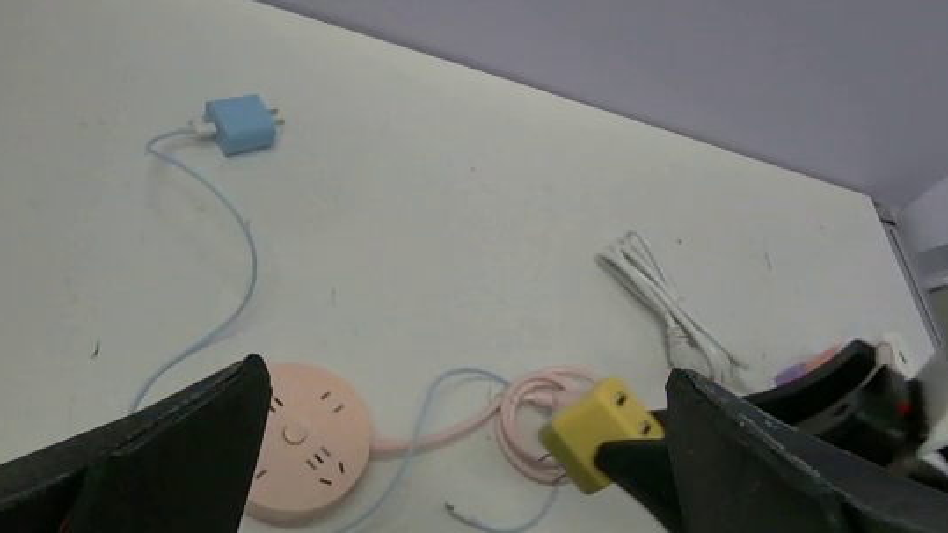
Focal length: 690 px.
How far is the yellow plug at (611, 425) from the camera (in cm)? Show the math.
True size ≈ 4.8 cm
Opposite edges: (563, 464), (640, 403)
Size in the image = sqrt((640 - 563)^2 + (464 - 403)^2) = 98 px
Depth = focal length * true size / size in the image = 690 * 4.8 / 98 = 33.8 cm
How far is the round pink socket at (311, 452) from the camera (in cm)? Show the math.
True size ≈ 9.9 cm
Opposite edges: (301, 520), (325, 369)
Size in the image = sqrt((325 - 301)^2 + (520 - 369)^2) = 153 px
Depth = focal length * true size / size in the image = 690 * 9.9 / 153 = 44.6 cm
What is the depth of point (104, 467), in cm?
8.8
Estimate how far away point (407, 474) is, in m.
0.490
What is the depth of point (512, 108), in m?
0.741
